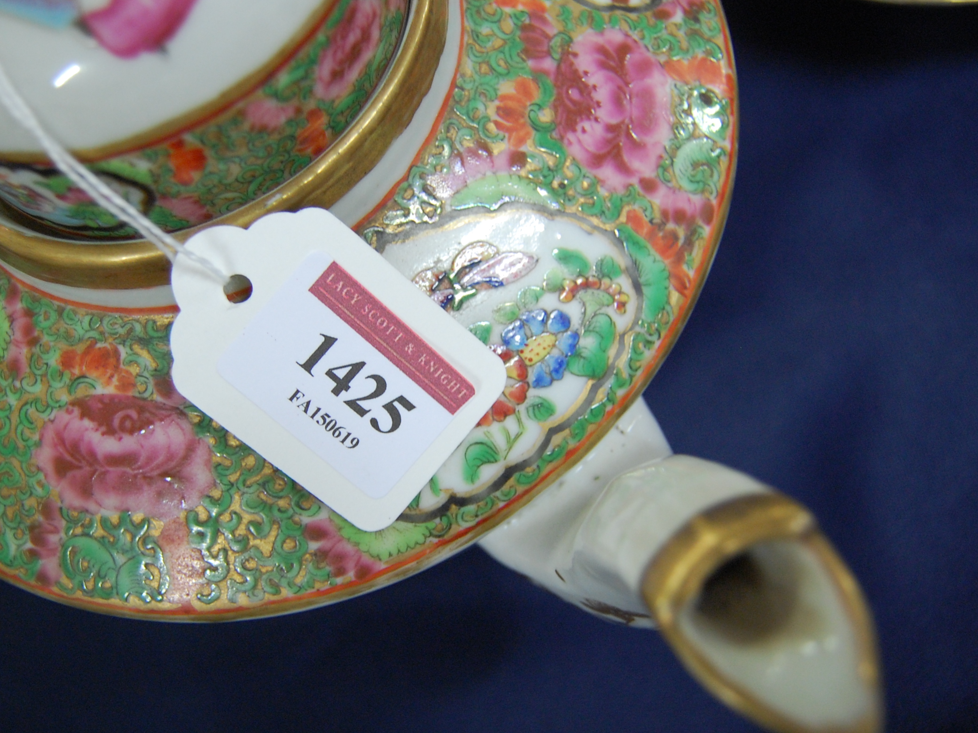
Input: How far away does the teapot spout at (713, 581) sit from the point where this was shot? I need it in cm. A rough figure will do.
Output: around 17 cm
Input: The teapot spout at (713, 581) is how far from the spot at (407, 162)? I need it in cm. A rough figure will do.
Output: around 8 cm
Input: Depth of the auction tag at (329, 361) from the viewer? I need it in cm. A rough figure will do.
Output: around 19 cm
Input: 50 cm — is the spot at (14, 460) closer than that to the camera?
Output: yes
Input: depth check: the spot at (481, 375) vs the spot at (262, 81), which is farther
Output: the spot at (481, 375)
